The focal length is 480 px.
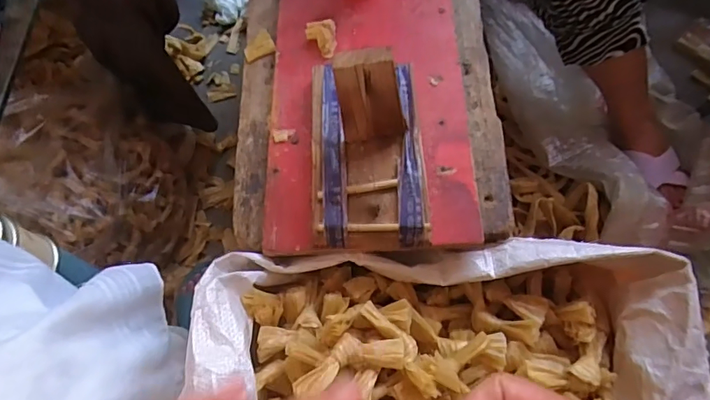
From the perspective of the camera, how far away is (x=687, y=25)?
34.77 inches

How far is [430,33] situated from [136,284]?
0.341 meters

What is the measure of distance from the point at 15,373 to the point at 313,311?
7.75 inches

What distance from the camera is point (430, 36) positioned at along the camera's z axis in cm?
44.4

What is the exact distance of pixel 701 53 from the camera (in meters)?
0.871

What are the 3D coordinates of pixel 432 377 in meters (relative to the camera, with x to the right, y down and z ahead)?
(0.051, 0.118, 0.321)

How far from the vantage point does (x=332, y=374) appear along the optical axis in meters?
0.320

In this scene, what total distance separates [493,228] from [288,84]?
21.6cm

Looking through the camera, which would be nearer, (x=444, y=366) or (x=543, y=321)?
(x=444, y=366)

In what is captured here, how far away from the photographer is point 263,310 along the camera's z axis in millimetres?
361

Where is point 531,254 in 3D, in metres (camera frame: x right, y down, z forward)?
(0.134, 0.041, 0.367)

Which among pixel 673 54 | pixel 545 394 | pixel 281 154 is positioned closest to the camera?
pixel 545 394

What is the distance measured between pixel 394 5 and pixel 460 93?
118 mm

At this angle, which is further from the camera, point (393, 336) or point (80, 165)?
point (80, 165)

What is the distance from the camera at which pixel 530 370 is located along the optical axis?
353mm

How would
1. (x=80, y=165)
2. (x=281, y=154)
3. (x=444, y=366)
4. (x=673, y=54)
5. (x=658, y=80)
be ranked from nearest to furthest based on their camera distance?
(x=444, y=366), (x=281, y=154), (x=80, y=165), (x=658, y=80), (x=673, y=54)

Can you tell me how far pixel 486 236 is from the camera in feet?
1.224

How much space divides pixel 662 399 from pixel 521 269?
0.123 meters

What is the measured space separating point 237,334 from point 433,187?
0.182 m

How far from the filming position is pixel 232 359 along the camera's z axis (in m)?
0.310

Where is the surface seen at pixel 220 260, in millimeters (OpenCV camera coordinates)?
(-102, 46, 364)

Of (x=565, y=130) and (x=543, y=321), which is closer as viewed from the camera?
(x=543, y=321)

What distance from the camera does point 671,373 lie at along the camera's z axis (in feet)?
1.075
